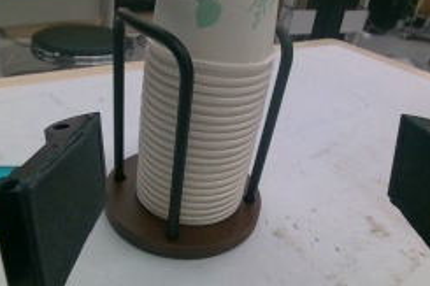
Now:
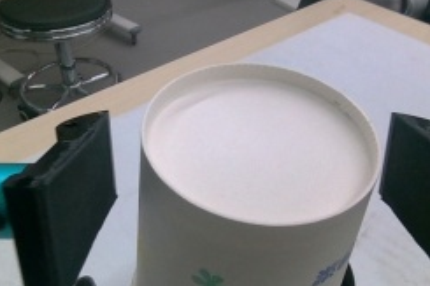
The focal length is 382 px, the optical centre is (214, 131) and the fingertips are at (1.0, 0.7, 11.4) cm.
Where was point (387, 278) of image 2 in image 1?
[340, 173]
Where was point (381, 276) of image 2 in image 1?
[336, 172]
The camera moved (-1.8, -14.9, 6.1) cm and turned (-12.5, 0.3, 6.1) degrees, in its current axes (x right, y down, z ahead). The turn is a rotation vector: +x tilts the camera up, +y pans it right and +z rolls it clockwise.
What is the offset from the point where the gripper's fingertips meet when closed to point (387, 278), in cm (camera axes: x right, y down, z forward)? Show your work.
Match in image 1: (340, 173)
Lens distortion: small
Corrected for the turn = (340, 173) rotated by (12.5, -0.3, -6.1) degrees = (338, 76)
Disparity in y = 76 − 278 = -202 px
Pixels from centre = 76 − 131 = -55 px
Depth = (focal length × move down − pixels from centre × move ahead) ÷ disparity = (382 × (-14.9) − (-55) × 6.1) ÷ (-202) = (-5691.8 − (-335.5)) ÷ (-202) = -5356.3 ÷ (-202) = 26.5 cm
Right of the camera = (x − centre x) × depth ÷ focal length = (387 − 214) × 26.5 ÷ 382 = 12.0 cm
Down from the camera = (y − centre y) × depth ÷ focal length = (278 − 131) × 26.5 ÷ 382 = 10.2 cm
From the fingertips = (right, down, depth) − fingertips = (12.0, 10.2, 26.5) − (1.0, 0.7, 11.4) = (11.0, 9.5, 15.1) cm
Is that point where the fingertips would close? no
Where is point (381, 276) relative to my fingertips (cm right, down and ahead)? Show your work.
Match in image 1: (336, 172)
Lens distortion: small
Corrected for the turn = (336, 172) rotated by (12.5, -0.3, -6.1) degrees = (334, 75)
Disparity in y = 75 − 276 = -201 px
Pixels from centre = 75 − 131 = -56 px
Depth = (focal length × move down − pixels from centre × move ahead) ÷ disparity = (382 × (-14.9) − (-56) × 6.1) ÷ (-201) = (-5691.8 − (-341.6)) ÷ (-201) = -5350.2 ÷ (-201) = 26.6 cm
Right of the camera = (x − centre x) × depth ÷ focal length = (381 − 214) × 26.6 ÷ 382 = 11.6 cm
Down from the camera = (y − centre y) × depth ÷ focal length = (276 − 131) × 26.6 ÷ 382 = 10.1 cm
From the fingertips = (right, down, depth) − fingertips = (11.6, 10.1, 26.6) − (1.0, 0.7, 11.4) = (10.6, 9.4, 15.2) cm
Is that point where the fingertips would close? no
